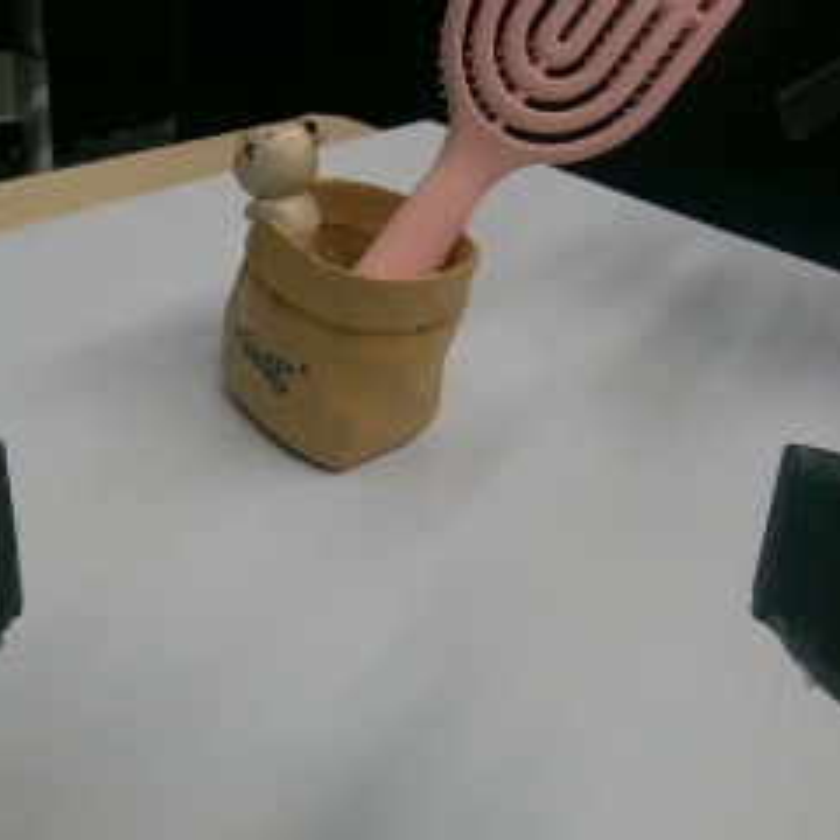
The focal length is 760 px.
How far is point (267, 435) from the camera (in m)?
0.281
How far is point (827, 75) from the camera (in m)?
0.367
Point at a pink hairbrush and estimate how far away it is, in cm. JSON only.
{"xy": [561, 57], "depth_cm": 22.8}
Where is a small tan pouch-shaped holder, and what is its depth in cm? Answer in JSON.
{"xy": [337, 341], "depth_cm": 23.8}
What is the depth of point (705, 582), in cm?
25.6
